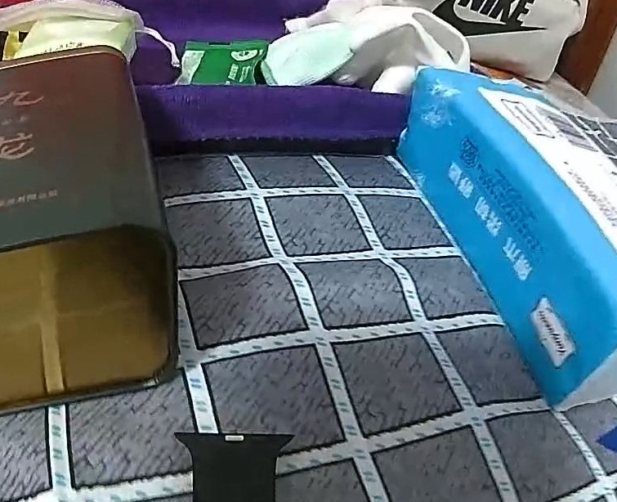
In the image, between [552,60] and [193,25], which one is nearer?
[193,25]

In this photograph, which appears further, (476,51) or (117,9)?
(476,51)

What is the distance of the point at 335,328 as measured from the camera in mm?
169

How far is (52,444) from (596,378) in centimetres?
17.5

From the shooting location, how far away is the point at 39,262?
94 mm

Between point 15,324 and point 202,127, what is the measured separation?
0.448 feet

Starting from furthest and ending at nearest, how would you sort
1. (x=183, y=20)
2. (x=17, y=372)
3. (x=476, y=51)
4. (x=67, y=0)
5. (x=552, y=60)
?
(x=552, y=60) > (x=476, y=51) > (x=183, y=20) > (x=67, y=0) > (x=17, y=372)

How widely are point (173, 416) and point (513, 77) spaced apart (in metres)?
0.495

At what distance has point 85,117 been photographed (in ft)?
0.421

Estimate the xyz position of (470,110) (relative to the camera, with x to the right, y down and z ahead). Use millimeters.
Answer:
(69, -63, 204)

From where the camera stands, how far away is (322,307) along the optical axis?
0.174m

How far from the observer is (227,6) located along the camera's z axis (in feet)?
1.213

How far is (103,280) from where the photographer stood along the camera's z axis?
0.104 m

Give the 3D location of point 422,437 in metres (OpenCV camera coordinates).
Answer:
(0.036, 0.055, 0.145)

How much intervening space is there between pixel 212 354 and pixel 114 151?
69mm

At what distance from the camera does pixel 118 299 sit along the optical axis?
11.0 cm

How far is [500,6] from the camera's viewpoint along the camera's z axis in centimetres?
43.2
